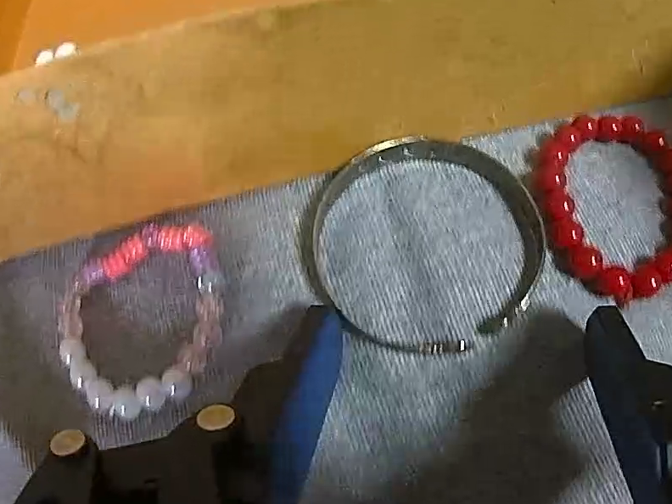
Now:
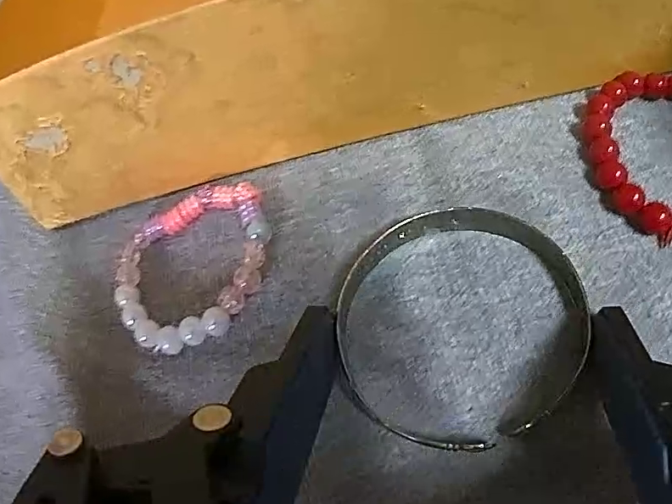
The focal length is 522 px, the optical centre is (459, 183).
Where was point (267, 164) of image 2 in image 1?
[217, 199]
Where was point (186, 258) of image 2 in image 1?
[134, 306]
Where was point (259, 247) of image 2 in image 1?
[216, 298]
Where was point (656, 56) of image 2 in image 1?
[616, 89]
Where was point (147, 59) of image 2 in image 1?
[89, 90]
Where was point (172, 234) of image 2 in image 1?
[116, 279]
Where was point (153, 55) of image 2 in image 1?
[96, 85]
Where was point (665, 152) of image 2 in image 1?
[630, 189]
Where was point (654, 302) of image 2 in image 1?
hidden
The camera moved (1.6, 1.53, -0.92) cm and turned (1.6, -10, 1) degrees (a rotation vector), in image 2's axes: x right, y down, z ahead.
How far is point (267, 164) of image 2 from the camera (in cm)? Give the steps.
Same point in image 1: (217, 199)
Lens distortion: too large to triangulate
Depth by eye ~ 15.3 cm
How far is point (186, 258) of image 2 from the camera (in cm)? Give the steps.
Same point in image 1: (134, 306)
Lens distortion: too large to triangulate
Depth by eye ~ 13.7 cm
